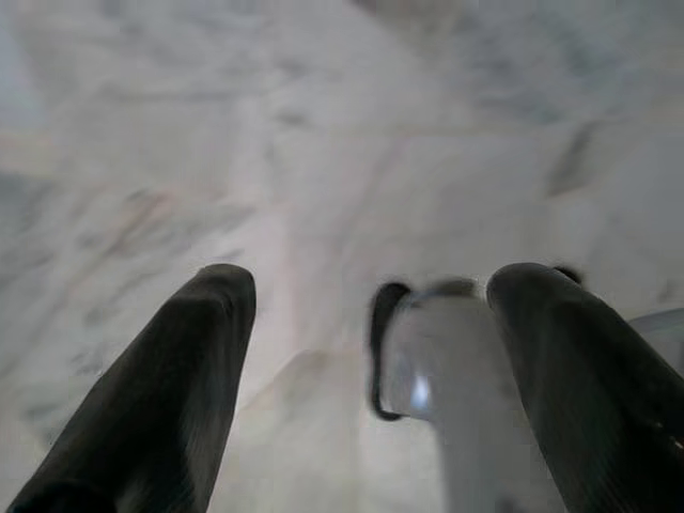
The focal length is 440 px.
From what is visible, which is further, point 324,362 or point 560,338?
point 324,362

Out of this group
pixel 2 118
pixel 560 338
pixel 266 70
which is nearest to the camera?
pixel 560 338

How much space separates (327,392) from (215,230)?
29.3 cm

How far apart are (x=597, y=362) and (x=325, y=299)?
583 mm

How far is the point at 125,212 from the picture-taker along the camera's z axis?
64.4 centimetres

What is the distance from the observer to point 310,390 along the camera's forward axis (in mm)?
655

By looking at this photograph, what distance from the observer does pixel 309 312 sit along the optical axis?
64.3cm

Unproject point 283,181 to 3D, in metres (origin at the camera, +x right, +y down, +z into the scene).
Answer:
(-0.091, -0.102, 0.625)

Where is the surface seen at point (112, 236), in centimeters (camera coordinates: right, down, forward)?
(-34.9, -2.4, 64.7)

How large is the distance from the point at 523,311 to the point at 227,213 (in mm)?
589

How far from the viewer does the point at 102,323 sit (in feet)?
2.186

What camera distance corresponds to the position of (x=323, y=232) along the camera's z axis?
0.632 meters

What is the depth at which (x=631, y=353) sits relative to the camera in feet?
0.209

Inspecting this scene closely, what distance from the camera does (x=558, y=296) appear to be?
3.12 inches

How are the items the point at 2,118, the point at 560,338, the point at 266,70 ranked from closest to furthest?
the point at 560,338, the point at 266,70, the point at 2,118

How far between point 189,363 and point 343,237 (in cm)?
57.2

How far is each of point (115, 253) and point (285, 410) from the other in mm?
347

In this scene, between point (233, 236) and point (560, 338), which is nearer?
point (560, 338)

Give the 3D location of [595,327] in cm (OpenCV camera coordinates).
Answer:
(4.0, 1.2, 6.9)

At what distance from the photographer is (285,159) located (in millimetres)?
623

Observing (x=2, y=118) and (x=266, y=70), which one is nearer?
(x=266, y=70)

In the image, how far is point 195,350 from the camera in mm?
64

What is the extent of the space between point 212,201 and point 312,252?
163 mm
